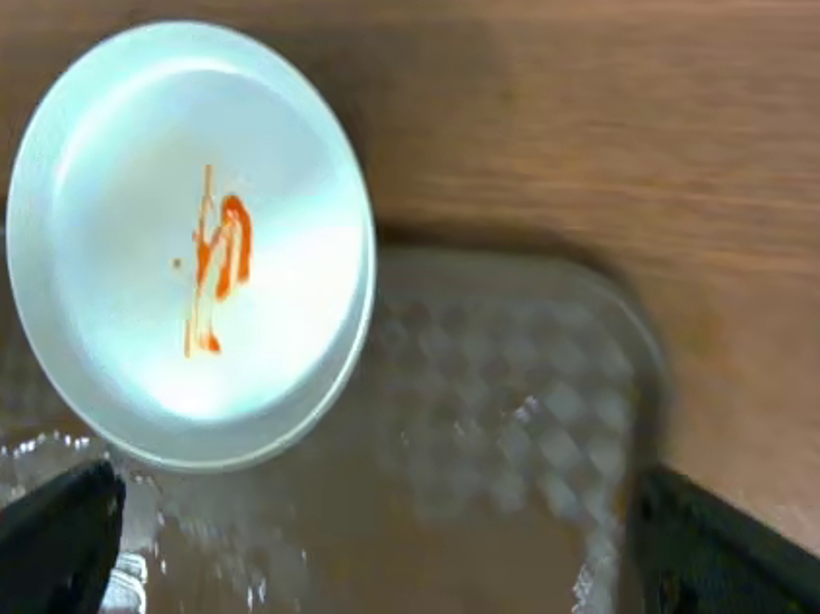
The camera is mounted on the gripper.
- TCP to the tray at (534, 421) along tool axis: 12.4 centimeters
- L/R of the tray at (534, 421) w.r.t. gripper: right
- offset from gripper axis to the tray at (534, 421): right 6.2 centimeters, down 8.5 centimeters
